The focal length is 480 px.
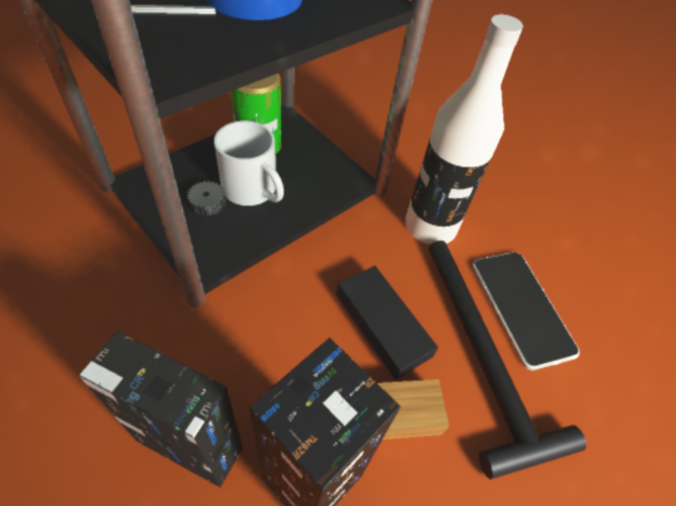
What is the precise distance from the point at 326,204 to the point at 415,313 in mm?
197

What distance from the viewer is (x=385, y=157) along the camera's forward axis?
0.650 meters

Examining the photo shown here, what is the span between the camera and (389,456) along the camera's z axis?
19.64 inches

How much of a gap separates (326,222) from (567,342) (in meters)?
0.344

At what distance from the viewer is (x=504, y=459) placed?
48.1 cm

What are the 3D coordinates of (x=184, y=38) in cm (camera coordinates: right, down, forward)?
(-13.3, -18.8, 42.1)

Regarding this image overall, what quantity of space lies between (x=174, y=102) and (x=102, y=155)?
11.98 inches

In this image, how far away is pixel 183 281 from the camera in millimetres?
535

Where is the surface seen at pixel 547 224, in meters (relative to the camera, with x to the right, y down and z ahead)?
(0.311, -0.042, 0.707)

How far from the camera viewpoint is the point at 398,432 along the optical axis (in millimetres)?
493

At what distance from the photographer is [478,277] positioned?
2.080ft

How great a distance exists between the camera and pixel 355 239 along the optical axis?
25.97 inches

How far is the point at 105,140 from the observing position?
72.9 centimetres

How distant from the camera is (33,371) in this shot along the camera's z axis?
521 millimetres

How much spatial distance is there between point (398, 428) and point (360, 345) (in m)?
0.112

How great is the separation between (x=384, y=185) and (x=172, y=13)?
35.9 centimetres

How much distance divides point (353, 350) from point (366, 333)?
25 millimetres

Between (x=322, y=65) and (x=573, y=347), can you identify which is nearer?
(x=573, y=347)

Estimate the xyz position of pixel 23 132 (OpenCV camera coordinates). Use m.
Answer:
(-0.465, -0.179, 0.725)

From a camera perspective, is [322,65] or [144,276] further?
[322,65]
